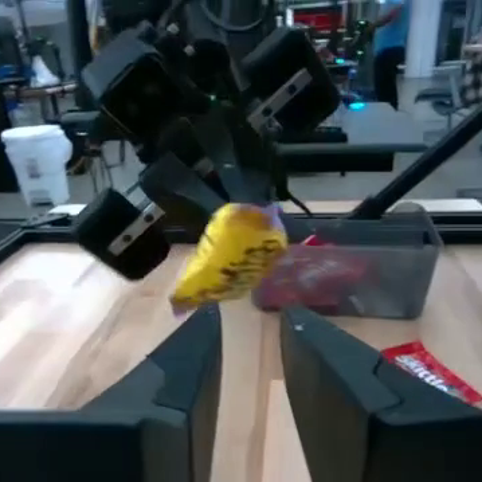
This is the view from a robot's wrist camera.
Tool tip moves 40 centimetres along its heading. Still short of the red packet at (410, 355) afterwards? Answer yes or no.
No
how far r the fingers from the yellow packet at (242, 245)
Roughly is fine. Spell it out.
Four centimetres
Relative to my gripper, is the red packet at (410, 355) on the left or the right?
Right
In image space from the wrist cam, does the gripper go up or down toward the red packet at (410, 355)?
Down
